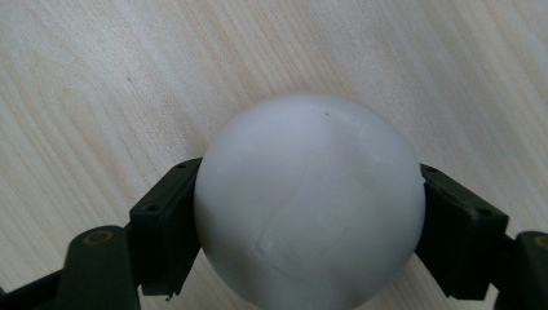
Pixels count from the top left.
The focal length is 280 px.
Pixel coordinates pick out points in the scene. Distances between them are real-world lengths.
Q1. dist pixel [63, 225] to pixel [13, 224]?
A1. 2.0cm

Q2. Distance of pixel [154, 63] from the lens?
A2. 10.3cm

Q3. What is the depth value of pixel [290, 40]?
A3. 10.1cm

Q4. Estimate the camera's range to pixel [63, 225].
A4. 11.2cm

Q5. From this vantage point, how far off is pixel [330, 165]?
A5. 6.6cm

